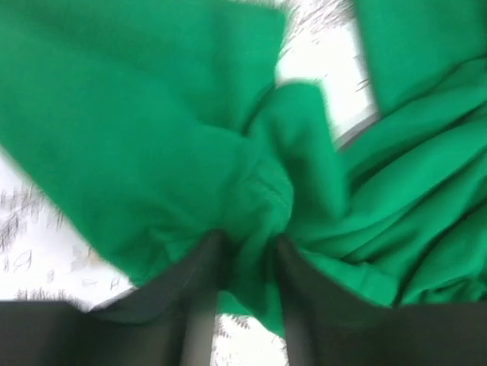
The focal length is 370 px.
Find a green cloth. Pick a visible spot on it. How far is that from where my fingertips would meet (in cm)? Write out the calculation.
Where the fingertips would meet: at (245, 239), depth ≈ 14.9 cm
Green cloth: at (123, 83), depth ≈ 14.1 cm
Forward = object depth - fingertip depth = 14.1 - 14.9 = -0.8 cm
Right of the fingertips ≈ -4.7 cm
Down from the fingertips ≈ -6.1 cm
Total distance = sqrt(forward^2 + right^2 + down^2) = sqrt((-0.8)^2 + (-4.7)^2 + (-6.1)^2) = 7.7 cm
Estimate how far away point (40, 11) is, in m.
0.126
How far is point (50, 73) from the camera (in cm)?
13.4
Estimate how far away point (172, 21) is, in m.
0.139
